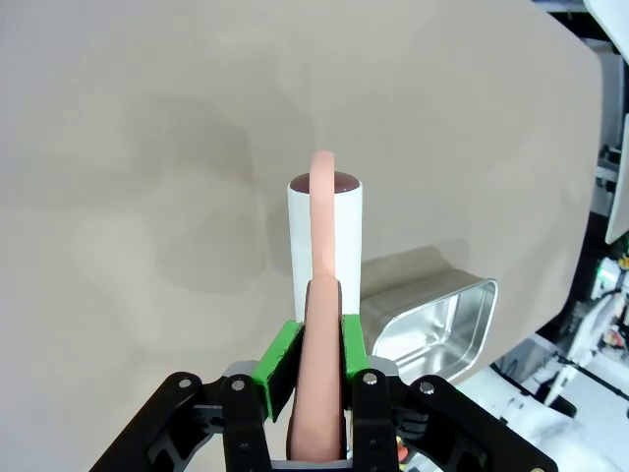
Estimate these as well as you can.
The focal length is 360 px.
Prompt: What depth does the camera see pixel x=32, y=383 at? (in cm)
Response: 20.3 centimetres

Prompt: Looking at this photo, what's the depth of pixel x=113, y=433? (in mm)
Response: 250 millimetres

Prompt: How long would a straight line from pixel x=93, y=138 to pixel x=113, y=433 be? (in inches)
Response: 9.7 inches

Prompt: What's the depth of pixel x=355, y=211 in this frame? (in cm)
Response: 19.5 centimetres

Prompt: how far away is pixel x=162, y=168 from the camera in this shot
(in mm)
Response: 217 millimetres

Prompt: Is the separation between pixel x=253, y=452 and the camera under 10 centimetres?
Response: yep

